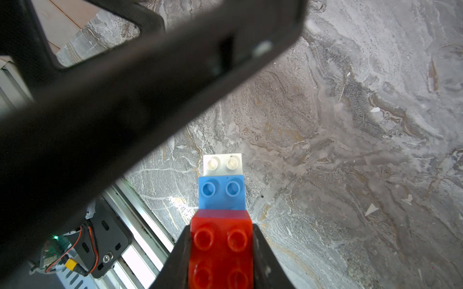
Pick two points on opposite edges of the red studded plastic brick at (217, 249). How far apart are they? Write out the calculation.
Actual size ≈ 3.0 cm
Edge pixels: (191, 249), (252, 249)
Size in pixels = 252 − 191 = 61 px
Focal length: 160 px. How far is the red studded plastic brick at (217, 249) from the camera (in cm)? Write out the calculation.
Depth = focal length × actual size ÷ size in pixels = 160 × 3.0 ÷ 61 = 7.9 cm
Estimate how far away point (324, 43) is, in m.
0.264
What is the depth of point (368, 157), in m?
0.229
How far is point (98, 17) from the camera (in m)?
0.321
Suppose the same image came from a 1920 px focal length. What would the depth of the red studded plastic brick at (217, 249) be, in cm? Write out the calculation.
Depth = focal length × actual size ÷ size in pixels = 1920 × 3.0 ÷ 61 = 94.4 cm
